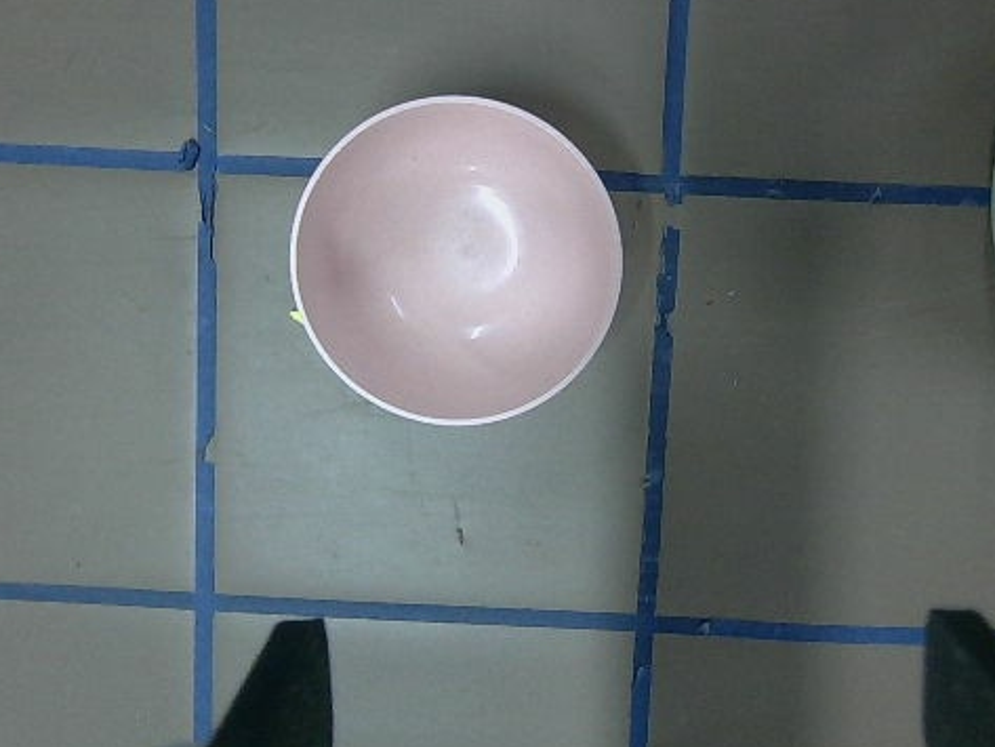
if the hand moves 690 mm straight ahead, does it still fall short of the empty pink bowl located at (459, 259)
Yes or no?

no

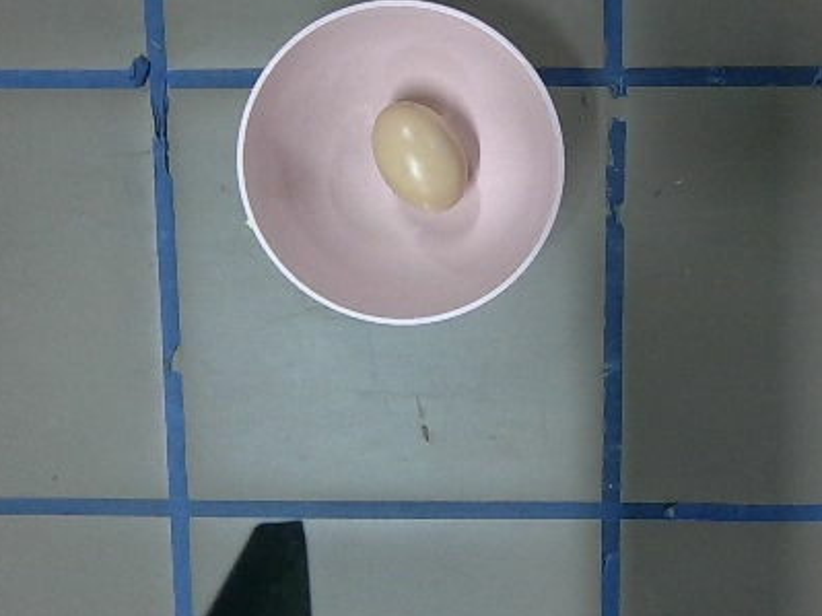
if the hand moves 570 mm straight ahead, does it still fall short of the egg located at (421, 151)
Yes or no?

no

